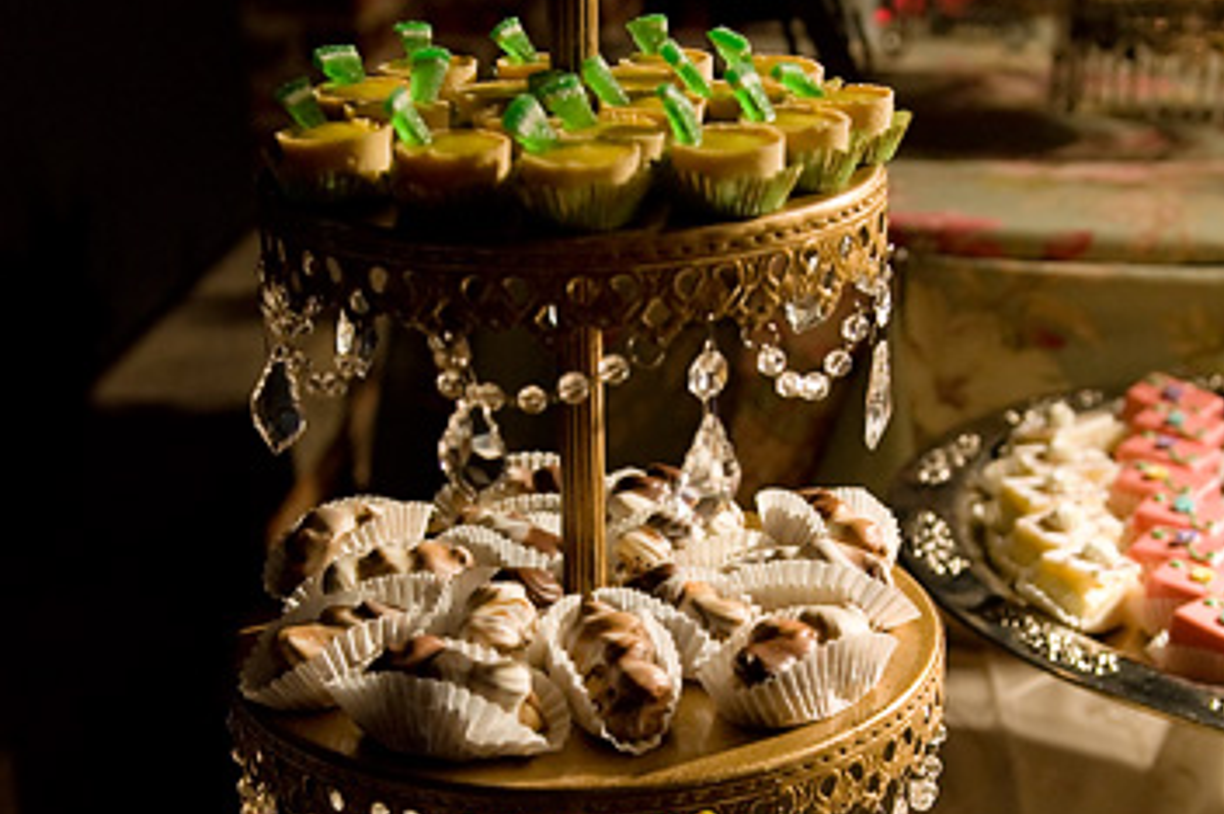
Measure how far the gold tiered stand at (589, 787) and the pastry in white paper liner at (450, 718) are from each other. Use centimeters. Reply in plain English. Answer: They're about 5 centimetres apart.
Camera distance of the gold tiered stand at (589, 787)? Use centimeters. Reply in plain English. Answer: Roughly 106 centimetres from the viewpoint.
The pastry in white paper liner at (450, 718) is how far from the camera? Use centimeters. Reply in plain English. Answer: I'd say 106 centimetres.
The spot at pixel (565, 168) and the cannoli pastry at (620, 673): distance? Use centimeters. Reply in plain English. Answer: 18 centimetres
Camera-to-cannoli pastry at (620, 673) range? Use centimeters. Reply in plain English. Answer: Maybe 108 centimetres.
